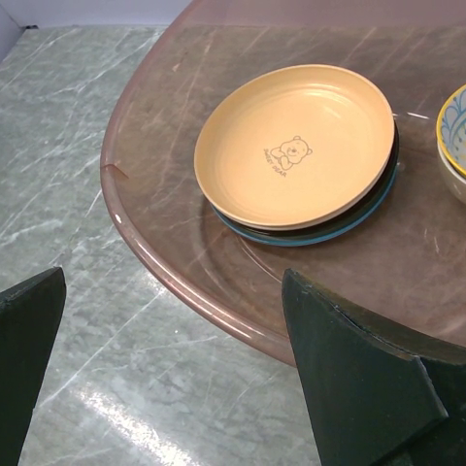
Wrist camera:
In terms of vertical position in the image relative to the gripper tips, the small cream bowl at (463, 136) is further up.
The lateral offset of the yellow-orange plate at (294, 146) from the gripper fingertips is 12 cm to the right.
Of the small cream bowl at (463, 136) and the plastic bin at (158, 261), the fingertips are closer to the plastic bin.
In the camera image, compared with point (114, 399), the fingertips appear higher.
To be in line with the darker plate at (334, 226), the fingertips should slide 14 cm to the right.
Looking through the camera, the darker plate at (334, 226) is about 36 cm away.
